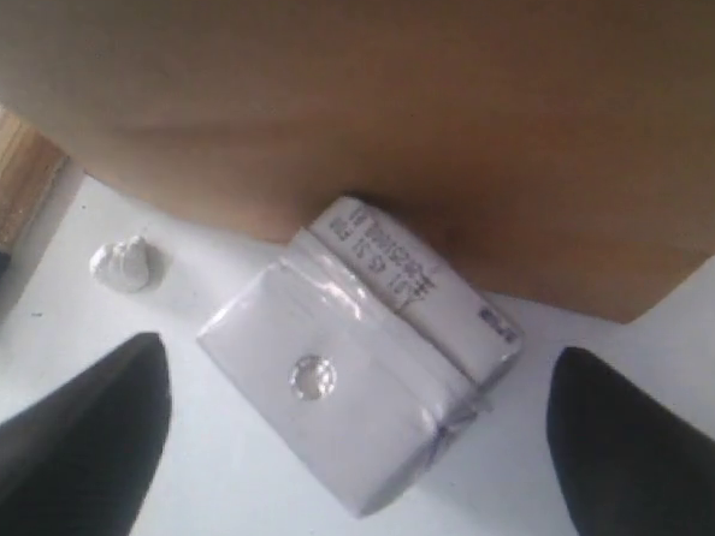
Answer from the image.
I'd like the distance from the camera to point (1,308).
=> 0.245 metres.
Distance from camera: which is greater, point (382,387) or point (502,426)?
=> Point (502,426).
How far does point (113,280) lie from the point of view of this shot?
=> 0.231 metres.
What's the distance between point (1,308) and point (497,119)?
=> 0.229 metres.
Is point (474,39) nearer the camera than point (348,146), or is it the reverse?
=> Point (474,39).
what is distance of point (497,119) to the camera
=> 0.092 metres.
